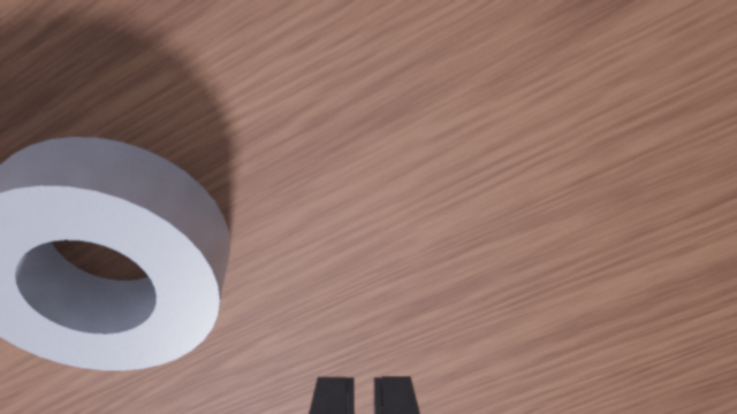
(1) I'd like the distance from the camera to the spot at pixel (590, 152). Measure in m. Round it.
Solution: 0.15 meters
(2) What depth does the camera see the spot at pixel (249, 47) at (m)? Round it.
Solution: 0.13 meters
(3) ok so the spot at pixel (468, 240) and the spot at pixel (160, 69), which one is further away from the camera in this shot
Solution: the spot at pixel (468, 240)
